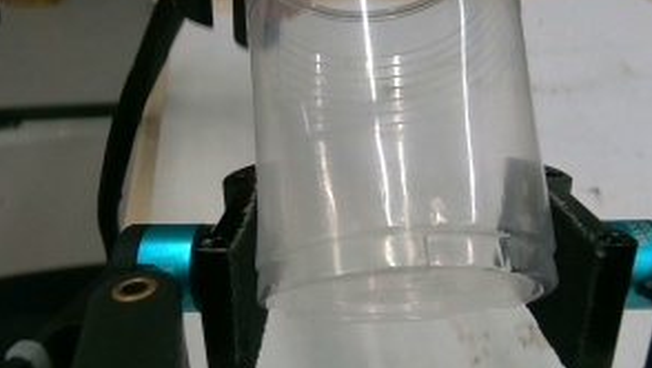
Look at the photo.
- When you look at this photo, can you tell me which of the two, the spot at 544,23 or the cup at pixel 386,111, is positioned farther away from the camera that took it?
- The spot at 544,23.
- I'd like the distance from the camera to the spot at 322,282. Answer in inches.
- ~3 in.
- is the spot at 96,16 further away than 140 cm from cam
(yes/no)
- Yes.
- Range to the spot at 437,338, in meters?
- ~0.21 m.
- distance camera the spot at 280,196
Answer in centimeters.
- ~8 cm.
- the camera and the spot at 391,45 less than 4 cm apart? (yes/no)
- No.
